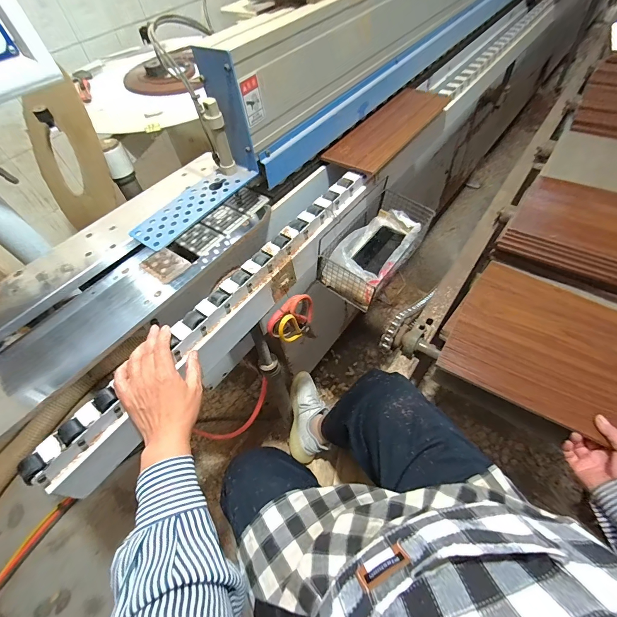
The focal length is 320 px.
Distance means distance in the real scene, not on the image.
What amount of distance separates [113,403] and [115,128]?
860mm

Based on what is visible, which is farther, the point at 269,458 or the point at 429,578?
the point at 269,458

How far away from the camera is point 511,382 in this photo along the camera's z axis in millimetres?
560

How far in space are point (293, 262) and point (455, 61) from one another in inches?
39.57

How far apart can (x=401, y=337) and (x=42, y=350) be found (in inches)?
33.10

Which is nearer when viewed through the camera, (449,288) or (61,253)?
(61,253)

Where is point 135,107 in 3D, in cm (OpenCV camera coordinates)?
(-53.0, -61.7, 98.4)

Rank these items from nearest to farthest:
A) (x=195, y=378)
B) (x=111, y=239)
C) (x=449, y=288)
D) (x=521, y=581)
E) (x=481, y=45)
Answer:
1. (x=521, y=581)
2. (x=195, y=378)
3. (x=111, y=239)
4. (x=449, y=288)
5. (x=481, y=45)

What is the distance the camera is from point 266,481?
1.761ft

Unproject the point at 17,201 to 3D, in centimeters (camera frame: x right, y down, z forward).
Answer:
(-157.3, -57.7, 173.8)

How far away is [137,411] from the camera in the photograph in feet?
1.308

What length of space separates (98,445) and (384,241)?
2.219 ft

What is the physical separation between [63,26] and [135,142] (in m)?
1.346

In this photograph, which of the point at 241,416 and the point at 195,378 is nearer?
the point at 195,378

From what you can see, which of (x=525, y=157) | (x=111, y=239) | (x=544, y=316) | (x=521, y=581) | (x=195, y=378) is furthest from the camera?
(x=525, y=157)

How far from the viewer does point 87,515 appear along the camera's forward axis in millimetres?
1133

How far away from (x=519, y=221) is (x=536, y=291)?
0.542ft

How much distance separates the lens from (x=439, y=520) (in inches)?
11.47

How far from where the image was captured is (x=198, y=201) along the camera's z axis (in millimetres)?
539

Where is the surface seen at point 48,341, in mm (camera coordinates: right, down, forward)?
(-618, 79, 764)

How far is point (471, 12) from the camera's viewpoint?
1.045 meters

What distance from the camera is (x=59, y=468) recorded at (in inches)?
15.34

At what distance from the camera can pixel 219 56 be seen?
44.4 cm
